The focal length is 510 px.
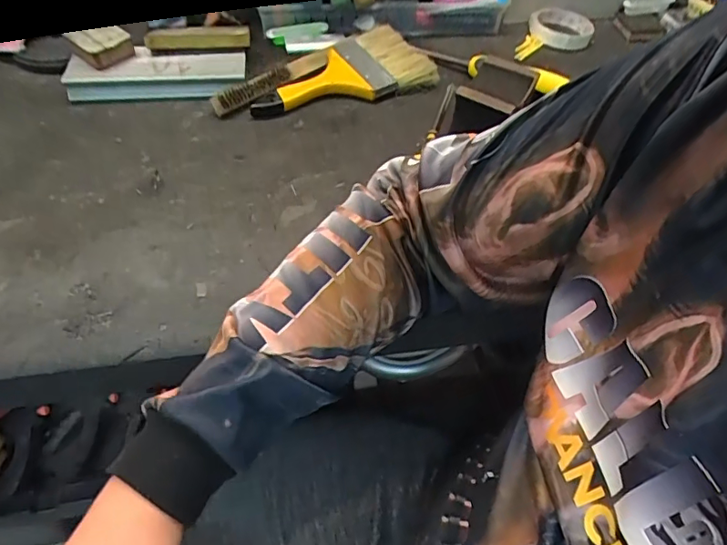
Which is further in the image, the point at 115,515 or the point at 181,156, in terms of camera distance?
the point at 181,156

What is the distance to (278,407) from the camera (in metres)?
0.328

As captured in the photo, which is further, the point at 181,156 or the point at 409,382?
the point at 409,382

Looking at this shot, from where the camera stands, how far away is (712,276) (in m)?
0.219

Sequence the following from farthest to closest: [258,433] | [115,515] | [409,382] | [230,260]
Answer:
[409,382], [230,260], [258,433], [115,515]

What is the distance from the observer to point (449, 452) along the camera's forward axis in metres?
0.485

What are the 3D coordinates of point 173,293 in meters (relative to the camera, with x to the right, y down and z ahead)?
(-0.159, 0.017, 0.425)

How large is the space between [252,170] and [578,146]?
13.12 inches

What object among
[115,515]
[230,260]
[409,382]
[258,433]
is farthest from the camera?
[409,382]

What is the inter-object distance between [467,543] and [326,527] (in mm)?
173

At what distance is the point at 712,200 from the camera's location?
0.223 meters

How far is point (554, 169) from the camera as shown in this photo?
0.941ft

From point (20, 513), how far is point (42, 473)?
5.1 cm

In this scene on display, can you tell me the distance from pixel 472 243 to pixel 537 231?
4.8 cm

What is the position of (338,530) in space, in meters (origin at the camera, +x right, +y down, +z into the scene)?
(-0.023, 0.238, 0.466)

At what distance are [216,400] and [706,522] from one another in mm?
250

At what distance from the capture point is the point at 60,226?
1.496 feet

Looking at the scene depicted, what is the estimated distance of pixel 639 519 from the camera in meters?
0.237

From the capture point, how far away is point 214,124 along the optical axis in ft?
1.832

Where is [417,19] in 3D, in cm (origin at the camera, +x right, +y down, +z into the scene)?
(7.8, -36.4, 72.9)

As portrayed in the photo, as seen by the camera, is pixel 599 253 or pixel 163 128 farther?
pixel 163 128

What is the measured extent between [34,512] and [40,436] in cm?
9.7

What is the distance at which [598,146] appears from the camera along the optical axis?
270 mm
